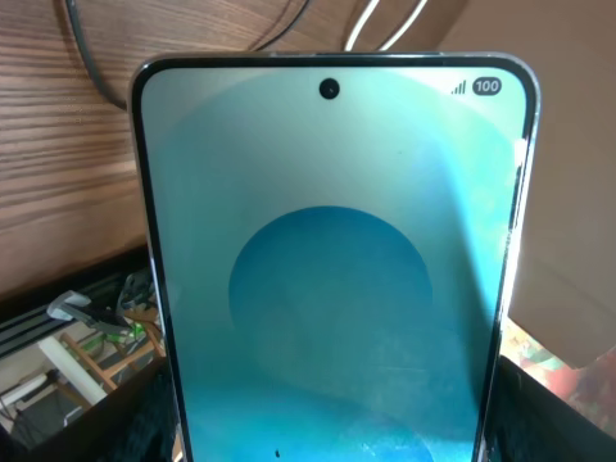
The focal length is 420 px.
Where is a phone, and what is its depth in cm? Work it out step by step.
Position in the image: (334, 164)
Edge pixels: (151, 258), (516, 256)
Apparent span = sqrt((516 - 151)^2 + (258 - 256)^2) = 365 px
True span ≈ 6.6 cm
Distance from the camera = focal length * true span / apparent span = 420 * 6.6 / 365 = 7.6 cm
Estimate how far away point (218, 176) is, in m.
0.07
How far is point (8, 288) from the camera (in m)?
0.32
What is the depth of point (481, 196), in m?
0.07
